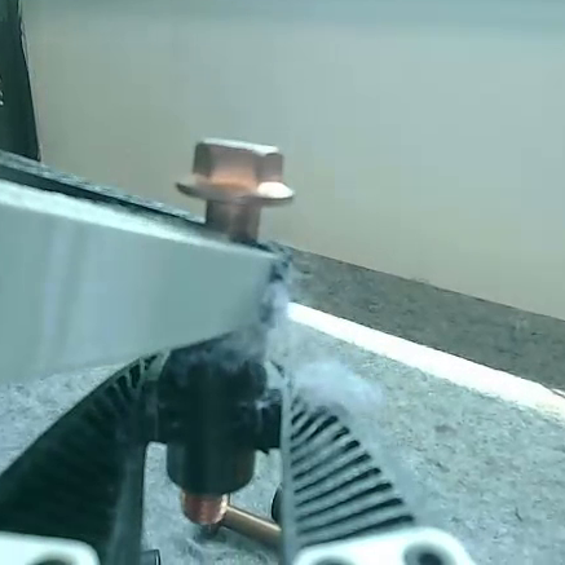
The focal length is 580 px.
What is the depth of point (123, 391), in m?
0.114
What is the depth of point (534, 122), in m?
0.423
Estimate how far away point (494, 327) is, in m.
0.439
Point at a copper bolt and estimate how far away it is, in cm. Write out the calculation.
Pixel: (235, 176)
Opposite edges: (216, 229), (257, 145)
Size in the image = sqrt((257 - 216)**2 + (229 - 145)**2) = 93 px
Actual size ~ 1.7 cm
Distance from the camera = focal length * actual size / size in the image = 580 * 1.7 / 93 = 10.6 cm
